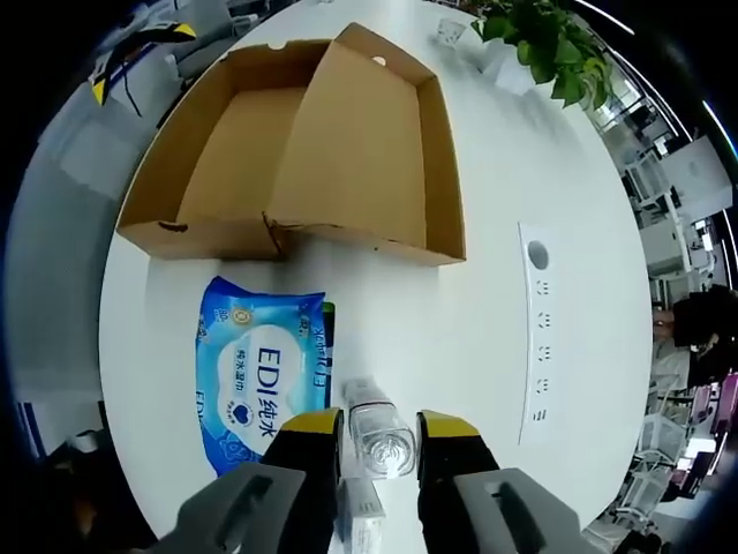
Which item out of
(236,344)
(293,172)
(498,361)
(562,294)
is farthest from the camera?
(562,294)

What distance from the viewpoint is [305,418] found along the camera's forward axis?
9.0cm

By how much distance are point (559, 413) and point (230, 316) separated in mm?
417

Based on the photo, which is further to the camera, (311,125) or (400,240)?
(400,240)

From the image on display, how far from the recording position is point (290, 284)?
215 mm

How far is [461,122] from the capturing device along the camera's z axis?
0.955ft

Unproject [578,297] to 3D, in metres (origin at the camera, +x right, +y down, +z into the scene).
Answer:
(0.305, 0.000, 0.284)

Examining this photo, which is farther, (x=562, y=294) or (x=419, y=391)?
(x=562, y=294)

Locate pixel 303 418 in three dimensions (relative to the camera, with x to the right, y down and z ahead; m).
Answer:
(-0.032, 0.051, 0.090)

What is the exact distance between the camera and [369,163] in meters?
0.194

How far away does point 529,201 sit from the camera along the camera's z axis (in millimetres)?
289

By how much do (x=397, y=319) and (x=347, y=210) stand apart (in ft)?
0.357

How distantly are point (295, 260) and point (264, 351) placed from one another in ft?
0.298

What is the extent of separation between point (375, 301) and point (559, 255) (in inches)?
11.21

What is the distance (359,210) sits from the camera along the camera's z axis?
0.183 meters

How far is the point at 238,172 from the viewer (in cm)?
21.7

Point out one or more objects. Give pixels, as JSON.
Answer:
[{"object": "clear plastic bottle", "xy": [381, 433]}]

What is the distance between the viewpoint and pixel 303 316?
0.588 feet
